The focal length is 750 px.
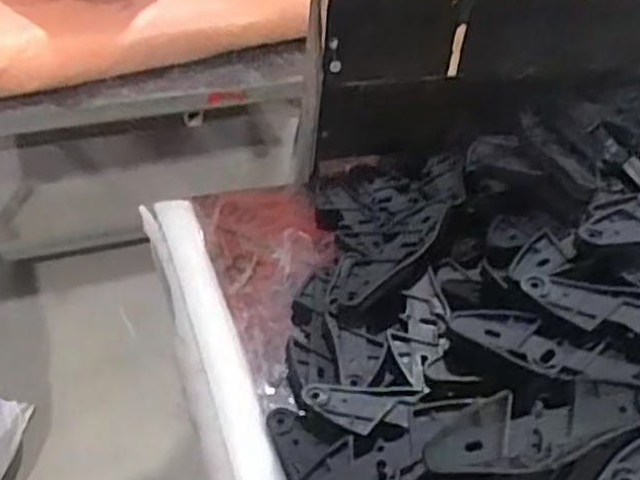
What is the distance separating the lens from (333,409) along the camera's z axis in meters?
0.43

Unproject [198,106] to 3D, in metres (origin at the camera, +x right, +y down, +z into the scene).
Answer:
(-0.219, -0.235, 1.403)

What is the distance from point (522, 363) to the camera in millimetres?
400

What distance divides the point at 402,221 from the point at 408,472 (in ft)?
0.72

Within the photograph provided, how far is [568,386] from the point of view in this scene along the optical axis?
0.39 m

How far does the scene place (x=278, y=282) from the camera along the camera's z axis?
54.8 cm

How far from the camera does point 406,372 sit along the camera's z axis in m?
0.47

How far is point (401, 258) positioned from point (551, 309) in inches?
4.92

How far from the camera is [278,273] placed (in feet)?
1.82

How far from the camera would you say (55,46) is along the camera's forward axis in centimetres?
133.9

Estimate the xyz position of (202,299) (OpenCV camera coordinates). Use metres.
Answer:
(-0.081, 0.042, 0.518)

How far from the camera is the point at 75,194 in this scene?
5.600ft

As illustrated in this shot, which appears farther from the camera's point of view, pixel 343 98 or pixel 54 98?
pixel 54 98

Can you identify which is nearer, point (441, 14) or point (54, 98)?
point (441, 14)

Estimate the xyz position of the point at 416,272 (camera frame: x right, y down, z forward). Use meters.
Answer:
(0.066, 0.024, 0.520)

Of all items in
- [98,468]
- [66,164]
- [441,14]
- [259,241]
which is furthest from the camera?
[66,164]

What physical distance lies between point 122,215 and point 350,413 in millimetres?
1229

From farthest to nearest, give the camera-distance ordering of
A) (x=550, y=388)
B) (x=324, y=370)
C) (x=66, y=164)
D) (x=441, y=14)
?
(x=66, y=164) → (x=441, y=14) → (x=324, y=370) → (x=550, y=388)

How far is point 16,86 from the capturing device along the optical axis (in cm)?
134.5

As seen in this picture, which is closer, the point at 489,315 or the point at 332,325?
the point at 489,315

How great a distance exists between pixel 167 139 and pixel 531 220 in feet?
5.54

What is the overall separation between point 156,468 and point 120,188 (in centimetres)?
69.2

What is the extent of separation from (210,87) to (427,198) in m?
0.92
